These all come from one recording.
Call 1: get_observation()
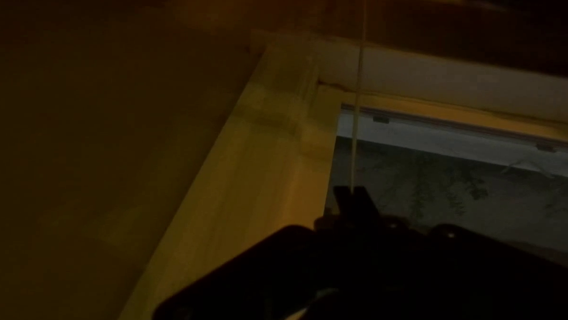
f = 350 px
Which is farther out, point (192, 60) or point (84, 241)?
point (192, 60)
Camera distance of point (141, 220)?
14.9 inches
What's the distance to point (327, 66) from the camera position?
25.9 inches
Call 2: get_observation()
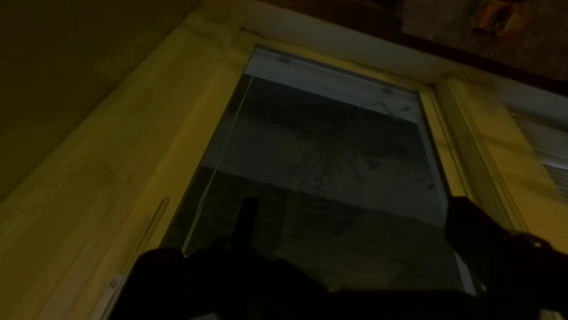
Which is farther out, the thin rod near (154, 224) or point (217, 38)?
point (217, 38)
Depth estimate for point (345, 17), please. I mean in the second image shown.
41.6 inches
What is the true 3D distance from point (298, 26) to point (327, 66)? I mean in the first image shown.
4.8 inches
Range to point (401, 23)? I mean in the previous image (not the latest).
31.1 inches
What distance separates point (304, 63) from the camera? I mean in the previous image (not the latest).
24.6 inches
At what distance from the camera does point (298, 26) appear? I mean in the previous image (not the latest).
28.1 inches
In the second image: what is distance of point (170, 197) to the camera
18.2 inches
